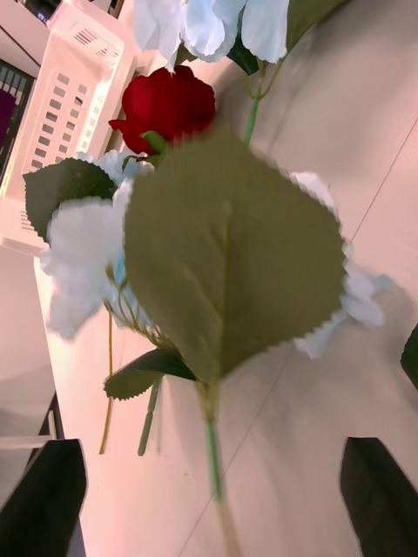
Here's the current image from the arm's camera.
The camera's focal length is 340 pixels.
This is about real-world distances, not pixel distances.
The distance separating the point at (362, 250) and the point at (67, 486) is roughly 15.0 centimetres.
Of the point at (178, 467) and the point at (70, 63), the camera is closer to the point at (178, 467).
distance from the point at (70, 63) to the point at (96, 87) is roughly 5.9 centimetres
